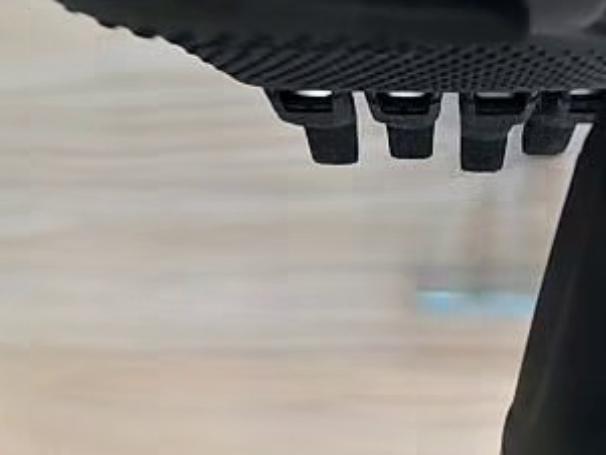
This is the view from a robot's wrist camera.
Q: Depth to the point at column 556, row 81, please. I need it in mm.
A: 70 mm.
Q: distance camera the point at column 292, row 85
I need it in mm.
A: 103 mm.
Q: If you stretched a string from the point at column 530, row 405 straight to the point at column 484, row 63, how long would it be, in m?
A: 0.038 m.
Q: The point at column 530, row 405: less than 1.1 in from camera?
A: No.
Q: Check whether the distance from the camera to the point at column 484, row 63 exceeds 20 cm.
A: No.
